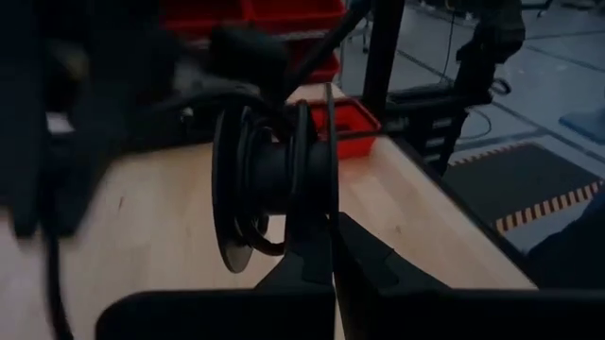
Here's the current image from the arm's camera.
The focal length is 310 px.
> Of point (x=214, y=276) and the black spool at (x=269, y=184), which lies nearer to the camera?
the black spool at (x=269, y=184)
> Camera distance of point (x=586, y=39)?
4.060 m
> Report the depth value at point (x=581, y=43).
3.903 m
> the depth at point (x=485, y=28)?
0.563 m
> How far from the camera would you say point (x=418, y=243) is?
0.350 m
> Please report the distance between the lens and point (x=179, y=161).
0.470 m
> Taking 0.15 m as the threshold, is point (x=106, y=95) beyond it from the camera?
nope
